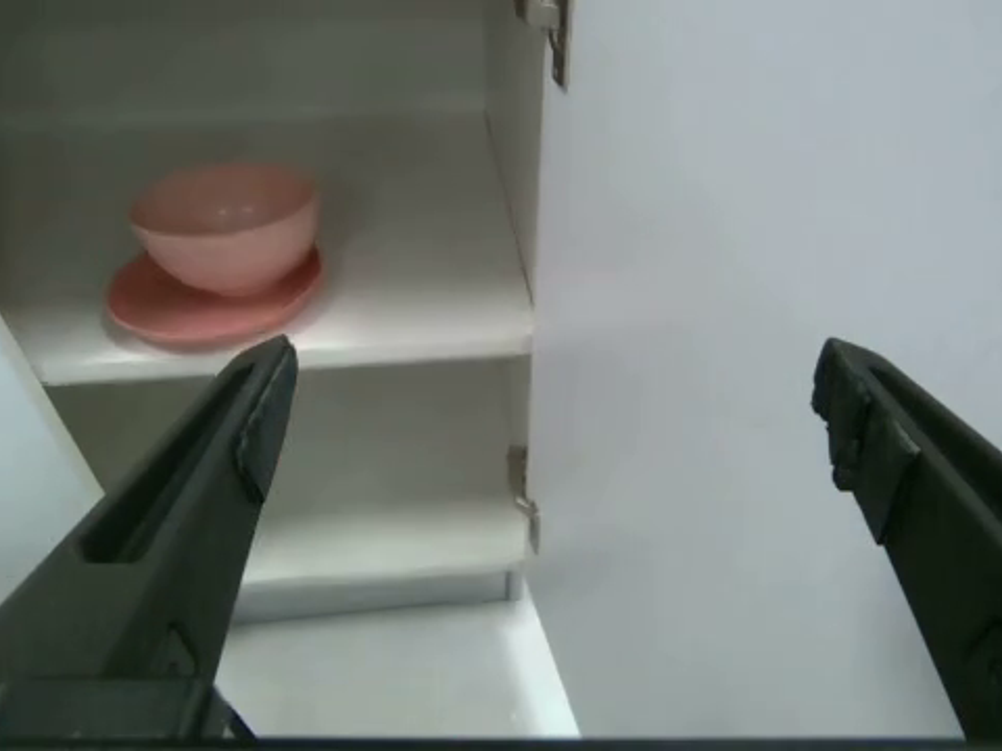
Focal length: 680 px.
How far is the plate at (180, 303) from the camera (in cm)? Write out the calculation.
True span ≈ 15.4 cm
Edge pixels: (107, 307), (313, 297)
Span in the image = √((313 - 107)² + (307 - 297)²) = 206 px
Distance = focal length × true span / span in the image = 680 × 15.4 / 206 = 50.8 cm
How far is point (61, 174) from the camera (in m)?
0.68
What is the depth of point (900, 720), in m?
0.20
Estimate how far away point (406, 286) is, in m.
0.55
